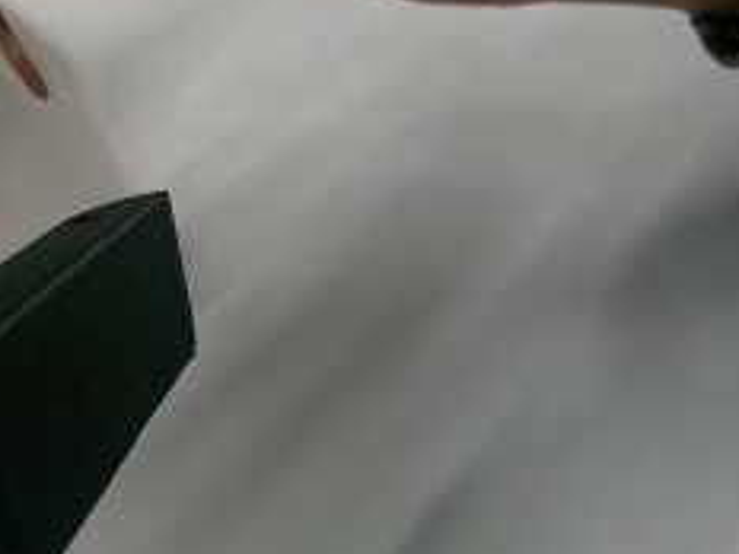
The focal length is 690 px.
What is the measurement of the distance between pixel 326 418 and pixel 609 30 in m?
0.170

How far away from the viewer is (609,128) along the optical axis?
20.9cm

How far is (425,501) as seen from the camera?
15.4 centimetres

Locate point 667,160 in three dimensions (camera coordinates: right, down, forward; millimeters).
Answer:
(90, -35, 197)

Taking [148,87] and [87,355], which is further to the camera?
[148,87]

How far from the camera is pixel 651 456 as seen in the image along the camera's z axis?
0.488 ft

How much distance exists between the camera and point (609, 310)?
0.565 feet

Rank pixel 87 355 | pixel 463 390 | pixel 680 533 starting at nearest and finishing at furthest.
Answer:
pixel 87 355, pixel 680 533, pixel 463 390

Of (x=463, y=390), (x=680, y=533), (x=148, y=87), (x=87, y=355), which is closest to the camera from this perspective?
(x=87, y=355)

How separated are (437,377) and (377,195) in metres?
0.064

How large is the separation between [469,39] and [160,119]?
112 mm

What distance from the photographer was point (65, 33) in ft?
0.956

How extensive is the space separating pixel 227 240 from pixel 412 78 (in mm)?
86

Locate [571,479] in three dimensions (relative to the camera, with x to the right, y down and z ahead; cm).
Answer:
(4.5, 4.5, 15.0)

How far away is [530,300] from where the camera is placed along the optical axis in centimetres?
17.8

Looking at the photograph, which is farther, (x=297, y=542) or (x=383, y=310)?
(x=383, y=310)

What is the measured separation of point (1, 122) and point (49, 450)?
0.375ft

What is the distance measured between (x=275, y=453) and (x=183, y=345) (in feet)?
0.253

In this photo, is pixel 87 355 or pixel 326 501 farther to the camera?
pixel 326 501

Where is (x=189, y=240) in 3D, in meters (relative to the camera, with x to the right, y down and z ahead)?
(-0.052, -0.011, 0.212)

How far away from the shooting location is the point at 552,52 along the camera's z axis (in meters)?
0.235

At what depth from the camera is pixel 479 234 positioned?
0.194m

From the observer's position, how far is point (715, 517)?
13.9cm
